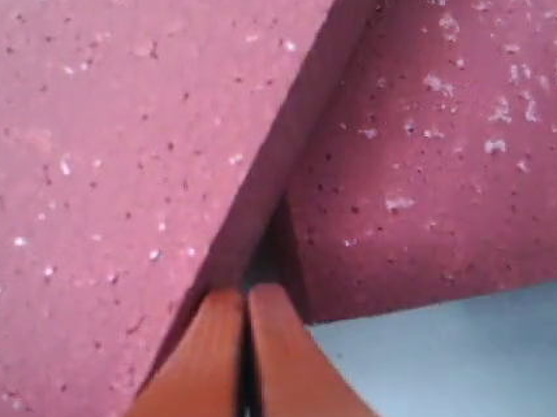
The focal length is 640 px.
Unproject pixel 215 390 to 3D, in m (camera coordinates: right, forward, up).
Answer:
(-0.008, 0.082, -0.023)

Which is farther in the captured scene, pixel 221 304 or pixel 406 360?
pixel 406 360

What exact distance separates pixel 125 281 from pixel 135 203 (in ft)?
0.044

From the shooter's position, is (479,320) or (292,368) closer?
(292,368)

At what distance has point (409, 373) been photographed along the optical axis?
0.659ft

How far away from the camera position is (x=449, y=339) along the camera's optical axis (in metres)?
0.205

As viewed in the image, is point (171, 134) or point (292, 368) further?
point (171, 134)

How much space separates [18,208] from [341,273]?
0.078 metres

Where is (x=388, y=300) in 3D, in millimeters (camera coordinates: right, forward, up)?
(26, 156, -22)

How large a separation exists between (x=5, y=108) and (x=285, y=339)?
0.210ft

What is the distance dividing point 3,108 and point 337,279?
0.280ft

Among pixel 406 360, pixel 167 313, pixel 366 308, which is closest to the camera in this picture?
pixel 167 313

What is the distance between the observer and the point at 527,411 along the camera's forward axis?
205 mm

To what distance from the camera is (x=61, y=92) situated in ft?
0.368

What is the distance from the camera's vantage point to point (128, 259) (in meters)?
0.109

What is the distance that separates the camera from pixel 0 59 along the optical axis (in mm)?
112

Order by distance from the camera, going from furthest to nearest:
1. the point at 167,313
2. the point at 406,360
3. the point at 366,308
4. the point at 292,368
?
the point at 406,360, the point at 366,308, the point at 167,313, the point at 292,368

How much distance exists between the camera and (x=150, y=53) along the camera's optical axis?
113 millimetres

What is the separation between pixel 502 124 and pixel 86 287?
4.42 inches

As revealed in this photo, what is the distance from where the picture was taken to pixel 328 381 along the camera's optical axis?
8.5cm

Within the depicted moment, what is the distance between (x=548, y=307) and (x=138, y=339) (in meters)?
0.150

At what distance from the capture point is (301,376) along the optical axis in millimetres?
86

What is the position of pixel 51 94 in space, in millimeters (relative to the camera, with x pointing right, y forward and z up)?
(-41, 112, 21)
